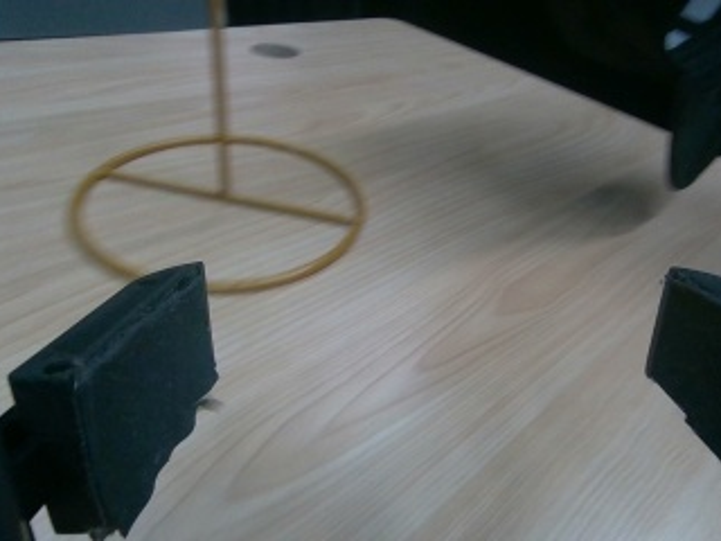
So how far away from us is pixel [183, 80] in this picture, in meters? around 0.431 meters
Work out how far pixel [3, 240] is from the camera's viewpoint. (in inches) around 9.7 inches
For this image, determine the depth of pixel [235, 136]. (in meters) around 0.352 meters
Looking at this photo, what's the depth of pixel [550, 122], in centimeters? around 45.8 centimeters
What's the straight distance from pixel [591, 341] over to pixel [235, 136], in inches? around 10.5 inches
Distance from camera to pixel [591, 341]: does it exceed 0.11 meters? yes
